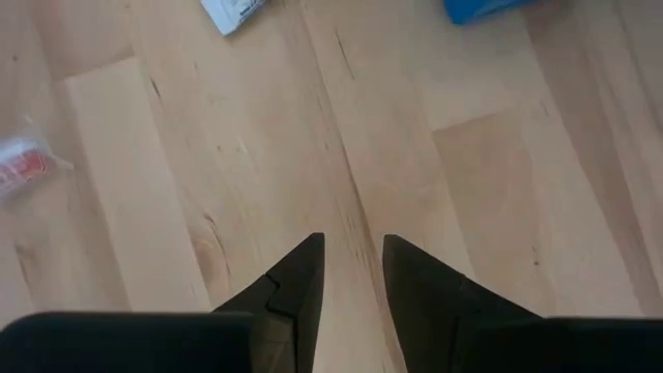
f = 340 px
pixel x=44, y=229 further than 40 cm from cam no
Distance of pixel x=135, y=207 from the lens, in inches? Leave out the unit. 7
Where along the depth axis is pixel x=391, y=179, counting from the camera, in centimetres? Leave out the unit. 18
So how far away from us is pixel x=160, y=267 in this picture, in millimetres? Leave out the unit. 178
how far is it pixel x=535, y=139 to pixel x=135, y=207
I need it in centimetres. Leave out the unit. 22
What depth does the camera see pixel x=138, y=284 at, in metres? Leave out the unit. 0.18
